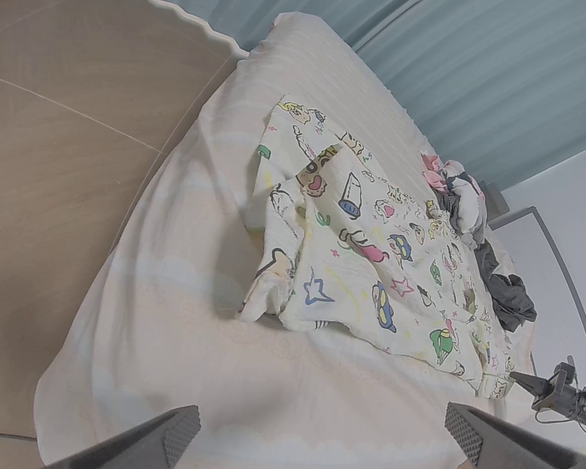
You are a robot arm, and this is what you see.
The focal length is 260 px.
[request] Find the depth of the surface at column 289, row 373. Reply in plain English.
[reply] About 5.4 inches from the camera.
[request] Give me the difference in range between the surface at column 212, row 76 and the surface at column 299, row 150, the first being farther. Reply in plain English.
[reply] About 31.0 inches further away.
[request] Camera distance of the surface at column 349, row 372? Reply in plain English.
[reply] The surface at column 349, row 372 sits about 6.3 inches away.
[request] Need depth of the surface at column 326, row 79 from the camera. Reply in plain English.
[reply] 20.6 inches, roughly.
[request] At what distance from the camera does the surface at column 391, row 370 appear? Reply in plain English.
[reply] Estimated at 7.4 inches.
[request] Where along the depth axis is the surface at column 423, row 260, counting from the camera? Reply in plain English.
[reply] Estimated at 13.6 inches.
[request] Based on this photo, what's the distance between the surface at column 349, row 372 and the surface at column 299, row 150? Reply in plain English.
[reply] I'd say 8.3 inches.
